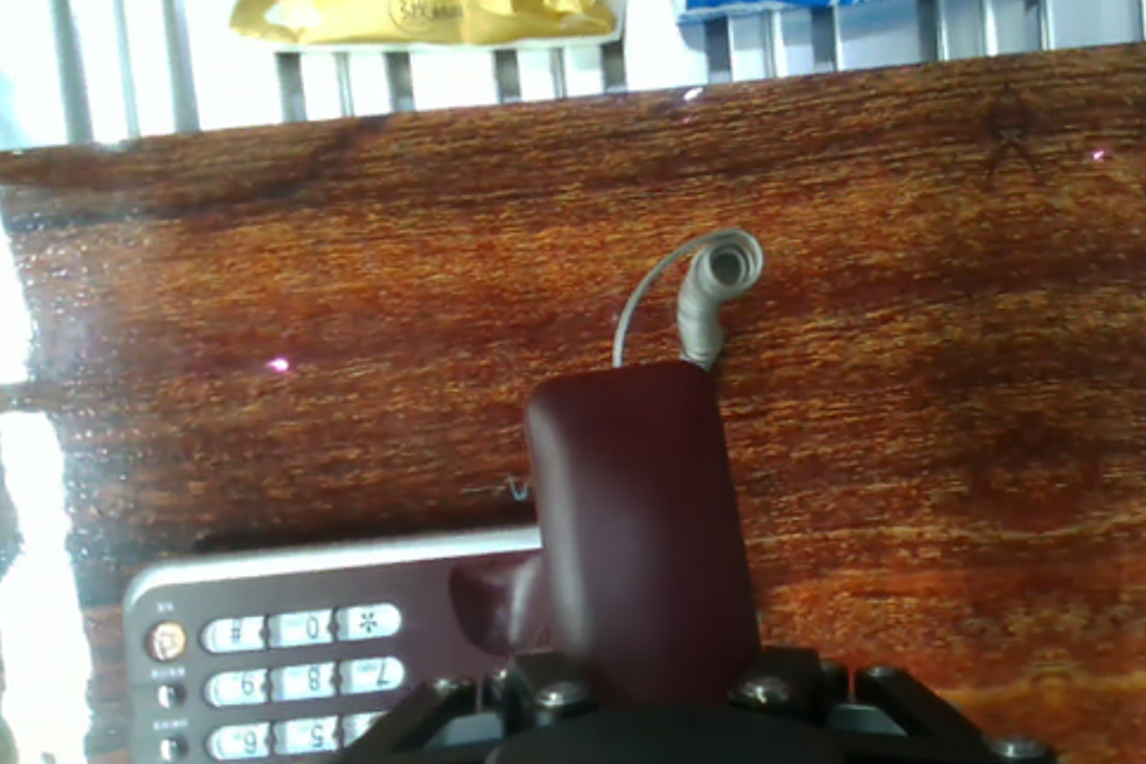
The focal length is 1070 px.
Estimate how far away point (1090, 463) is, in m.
0.41
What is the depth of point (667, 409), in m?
0.17
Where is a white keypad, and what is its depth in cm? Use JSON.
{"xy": [368, 622], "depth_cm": 37.5}
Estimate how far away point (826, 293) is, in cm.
40.4
